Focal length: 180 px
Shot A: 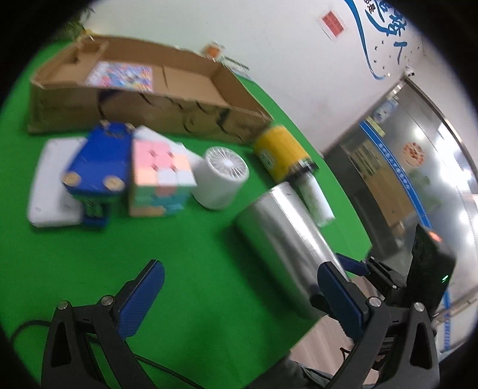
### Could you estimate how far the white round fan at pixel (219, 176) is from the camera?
~0.21 meters

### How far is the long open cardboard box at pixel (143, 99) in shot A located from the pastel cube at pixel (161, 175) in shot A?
~0.12 meters

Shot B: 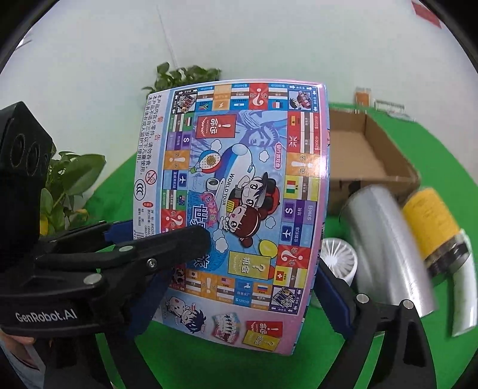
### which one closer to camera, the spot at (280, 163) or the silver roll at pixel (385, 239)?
the spot at (280, 163)

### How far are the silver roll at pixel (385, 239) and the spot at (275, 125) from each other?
~0.14 meters

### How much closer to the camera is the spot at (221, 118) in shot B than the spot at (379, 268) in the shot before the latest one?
0.12 meters

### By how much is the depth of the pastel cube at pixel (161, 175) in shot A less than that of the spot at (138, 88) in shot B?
0.55 meters

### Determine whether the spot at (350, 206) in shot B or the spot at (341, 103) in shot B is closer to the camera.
the spot at (350, 206) in shot B

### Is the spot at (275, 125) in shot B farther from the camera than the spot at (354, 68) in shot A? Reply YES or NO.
NO

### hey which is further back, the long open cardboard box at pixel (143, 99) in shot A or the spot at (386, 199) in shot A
the spot at (386, 199) in shot A

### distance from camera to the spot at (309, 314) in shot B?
~0.17 meters

